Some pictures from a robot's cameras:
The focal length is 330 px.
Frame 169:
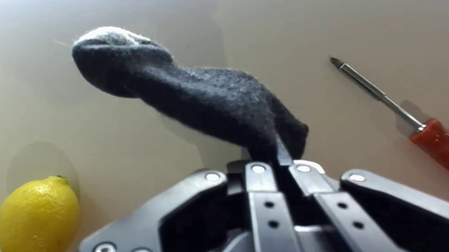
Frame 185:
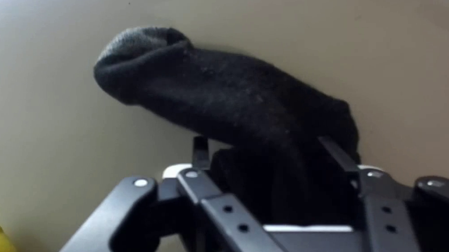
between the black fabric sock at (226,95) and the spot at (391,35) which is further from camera spot at (391,35)
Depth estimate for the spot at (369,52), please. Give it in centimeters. 21.8
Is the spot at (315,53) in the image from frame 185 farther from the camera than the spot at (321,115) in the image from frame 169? No
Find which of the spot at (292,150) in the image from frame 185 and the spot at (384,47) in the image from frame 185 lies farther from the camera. spot at (384,47) in the image from frame 185
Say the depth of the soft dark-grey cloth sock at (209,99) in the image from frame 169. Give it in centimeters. 13.6
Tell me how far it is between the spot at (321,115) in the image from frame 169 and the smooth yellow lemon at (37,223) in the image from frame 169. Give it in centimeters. 27.9
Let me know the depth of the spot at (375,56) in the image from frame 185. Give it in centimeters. 21.7
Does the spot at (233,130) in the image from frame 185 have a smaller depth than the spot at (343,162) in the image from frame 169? Yes
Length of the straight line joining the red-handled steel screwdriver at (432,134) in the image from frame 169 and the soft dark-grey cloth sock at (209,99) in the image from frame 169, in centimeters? 28.7
